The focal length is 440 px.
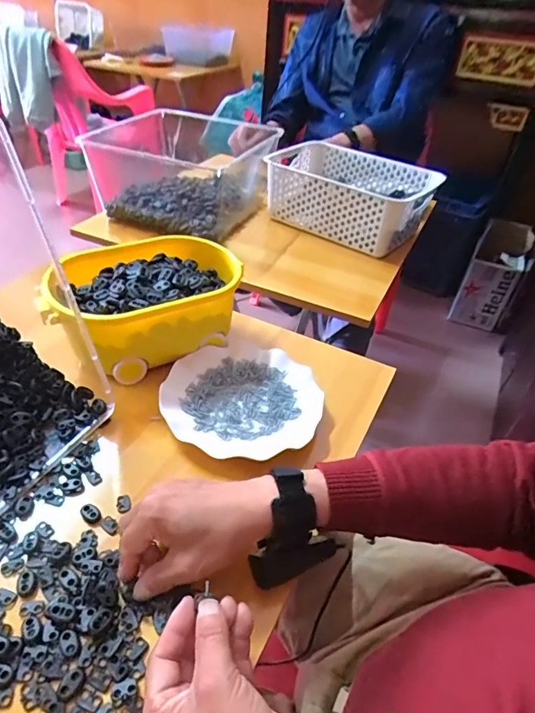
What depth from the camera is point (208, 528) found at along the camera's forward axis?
0.321 metres

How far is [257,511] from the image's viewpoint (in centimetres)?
33.2

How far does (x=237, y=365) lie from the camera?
56.8cm

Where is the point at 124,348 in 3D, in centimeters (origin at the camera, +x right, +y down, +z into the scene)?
(-16.6, -0.7, 50.9)

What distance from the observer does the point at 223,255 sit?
2.019ft

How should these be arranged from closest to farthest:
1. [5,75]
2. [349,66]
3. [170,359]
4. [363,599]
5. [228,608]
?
[228,608] → [363,599] → [170,359] → [349,66] → [5,75]

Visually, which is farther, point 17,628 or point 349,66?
point 349,66

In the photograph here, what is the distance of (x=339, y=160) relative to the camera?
3.382 feet

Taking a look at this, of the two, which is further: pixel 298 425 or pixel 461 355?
pixel 461 355

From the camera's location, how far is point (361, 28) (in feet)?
4.687

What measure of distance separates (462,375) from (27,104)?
1842 millimetres

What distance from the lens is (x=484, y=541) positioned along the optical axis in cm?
37.5

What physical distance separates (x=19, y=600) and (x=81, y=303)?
329mm

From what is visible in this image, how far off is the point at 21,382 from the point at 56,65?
1.645 meters

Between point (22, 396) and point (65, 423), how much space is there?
55 mm

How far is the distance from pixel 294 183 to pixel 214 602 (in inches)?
30.66

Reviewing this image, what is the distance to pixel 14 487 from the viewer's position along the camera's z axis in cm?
40.1

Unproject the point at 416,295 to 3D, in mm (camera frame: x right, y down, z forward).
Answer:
(537, -211, 1676)

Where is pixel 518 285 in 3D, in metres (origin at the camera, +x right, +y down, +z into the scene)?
(0.849, -0.232, 1.594)

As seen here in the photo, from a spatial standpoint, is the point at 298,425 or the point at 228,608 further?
the point at 298,425

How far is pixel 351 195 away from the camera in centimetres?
83.7

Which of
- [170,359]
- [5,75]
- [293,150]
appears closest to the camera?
[170,359]

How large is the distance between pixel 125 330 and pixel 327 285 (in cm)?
43.4
